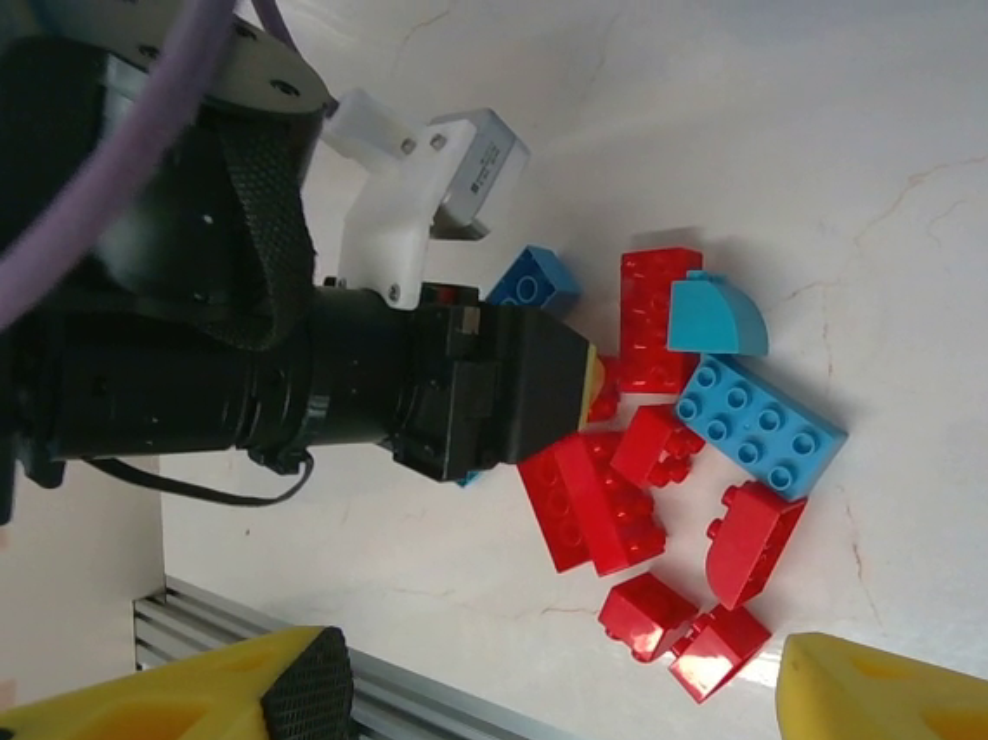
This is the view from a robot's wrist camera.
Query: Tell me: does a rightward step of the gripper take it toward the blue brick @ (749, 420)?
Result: Yes.
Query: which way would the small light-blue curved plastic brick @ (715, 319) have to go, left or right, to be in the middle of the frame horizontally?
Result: Left.
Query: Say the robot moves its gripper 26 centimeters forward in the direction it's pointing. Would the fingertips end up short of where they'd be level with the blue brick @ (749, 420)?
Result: No.
